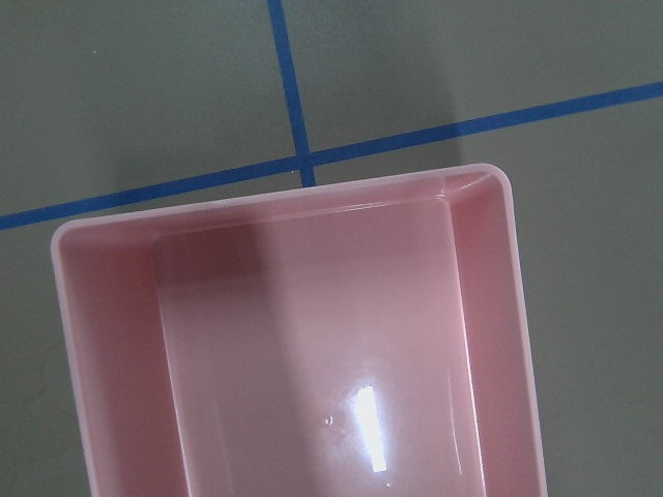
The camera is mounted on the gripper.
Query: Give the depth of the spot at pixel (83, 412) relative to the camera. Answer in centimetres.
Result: 26.2 centimetres
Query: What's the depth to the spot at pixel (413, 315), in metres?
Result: 0.350 metres
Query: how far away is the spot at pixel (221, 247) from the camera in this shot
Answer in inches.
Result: 13.9 inches
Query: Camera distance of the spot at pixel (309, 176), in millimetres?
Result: 351 millimetres
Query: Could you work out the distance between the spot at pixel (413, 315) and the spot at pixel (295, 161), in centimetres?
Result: 14.2 centimetres
